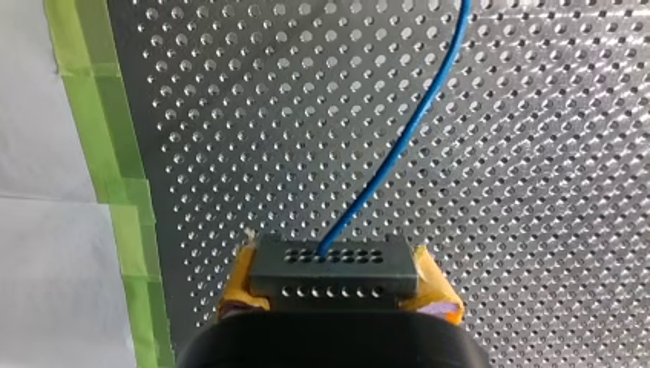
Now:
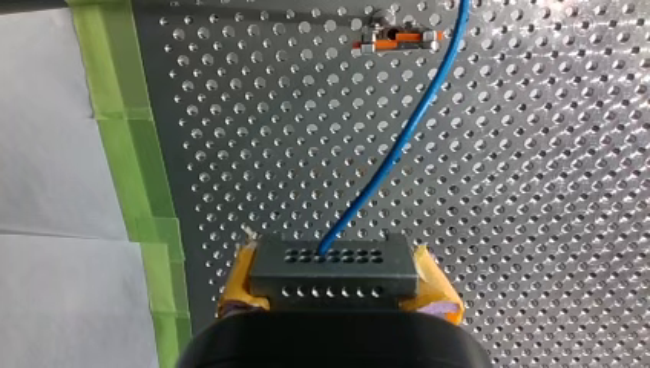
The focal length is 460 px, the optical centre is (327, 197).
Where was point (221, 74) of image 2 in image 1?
[191, 28]
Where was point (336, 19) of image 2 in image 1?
out of view
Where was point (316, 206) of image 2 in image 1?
[289, 168]
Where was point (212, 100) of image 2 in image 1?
[182, 56]
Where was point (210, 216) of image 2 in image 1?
[181, 178]
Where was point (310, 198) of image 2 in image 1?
[283, 160]
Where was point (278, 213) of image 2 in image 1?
[251, 175]
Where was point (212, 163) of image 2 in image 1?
[182, 122]
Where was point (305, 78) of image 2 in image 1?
[278, 35]
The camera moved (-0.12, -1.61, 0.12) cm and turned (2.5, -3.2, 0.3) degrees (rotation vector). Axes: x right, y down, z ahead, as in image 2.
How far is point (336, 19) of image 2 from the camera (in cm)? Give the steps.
Same point in image 1: out of view, so can't triangulate
Estimated depth ≈ 35.4 cm
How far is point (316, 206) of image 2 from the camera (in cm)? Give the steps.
Same point in image 1: (289, 168)
Lens distortion: small
Corrected for the turn = (289, 168) rotated by (-2.5, 3.2, -0.3) degrees = (315, 188)
Parallax in y = 188 - 206 = -18 px
Pixels from centre = 188 - 197 = -9 px
Depth = (focal length * move down - pixels from centre * move ahead) / parallax = (460 * (-1.61) - (-9) * 0.12) / (-18) = (-740.6 - (-1.08)) / (-18) = -739.52 / (-18) = 41.1 cm
